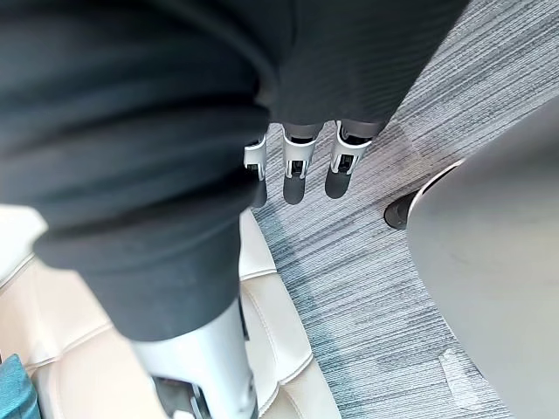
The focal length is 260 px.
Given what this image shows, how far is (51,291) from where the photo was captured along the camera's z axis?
0.42 metres

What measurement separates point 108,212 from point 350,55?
0.231 feet

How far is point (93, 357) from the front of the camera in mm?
377

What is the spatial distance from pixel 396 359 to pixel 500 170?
0.59 m

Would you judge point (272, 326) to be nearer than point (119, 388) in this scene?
No

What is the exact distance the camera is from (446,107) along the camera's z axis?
0.50 meters

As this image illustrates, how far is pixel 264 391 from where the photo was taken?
1.276ft

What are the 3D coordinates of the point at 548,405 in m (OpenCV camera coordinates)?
(0.118, 0.079, 0.109)

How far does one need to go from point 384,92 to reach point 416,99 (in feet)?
1.74

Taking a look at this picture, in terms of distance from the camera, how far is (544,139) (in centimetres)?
9.6

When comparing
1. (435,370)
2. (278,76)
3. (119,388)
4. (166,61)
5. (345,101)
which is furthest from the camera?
(435,370)

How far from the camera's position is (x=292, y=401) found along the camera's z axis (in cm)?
41.9

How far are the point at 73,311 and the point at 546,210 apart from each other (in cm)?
51.7

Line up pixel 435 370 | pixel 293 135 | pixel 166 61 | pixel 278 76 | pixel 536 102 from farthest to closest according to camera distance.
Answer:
pixel 435 370 → pixel 536 102 → pixel 293 135 → pixel 278 76 → pixel 166 61

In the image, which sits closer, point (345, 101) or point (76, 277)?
point (345, 101)

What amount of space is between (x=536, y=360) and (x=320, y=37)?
0.486 ft

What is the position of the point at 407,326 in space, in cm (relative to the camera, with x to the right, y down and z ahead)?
(28.5, 22.5, 56.6)

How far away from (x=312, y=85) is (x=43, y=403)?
656 millimetres

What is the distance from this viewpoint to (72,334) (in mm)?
399

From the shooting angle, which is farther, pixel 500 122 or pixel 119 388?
pixel 500 122

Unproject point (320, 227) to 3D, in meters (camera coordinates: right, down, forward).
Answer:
(0.114, 0.017, 0.631)

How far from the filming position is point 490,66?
0.47m

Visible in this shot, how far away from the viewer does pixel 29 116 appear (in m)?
0.04
